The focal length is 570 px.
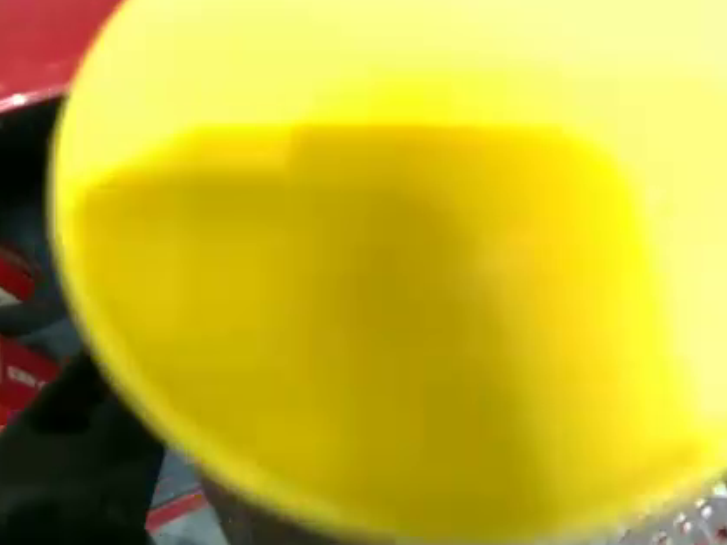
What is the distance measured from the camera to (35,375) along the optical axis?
49.0cm

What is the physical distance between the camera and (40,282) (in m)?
0.56

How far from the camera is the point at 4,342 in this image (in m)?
0.48

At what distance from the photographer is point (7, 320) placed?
0.52m

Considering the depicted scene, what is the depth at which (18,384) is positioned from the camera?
46.2 centimetres

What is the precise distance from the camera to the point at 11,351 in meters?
0.47

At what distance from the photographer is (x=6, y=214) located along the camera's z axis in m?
0.57
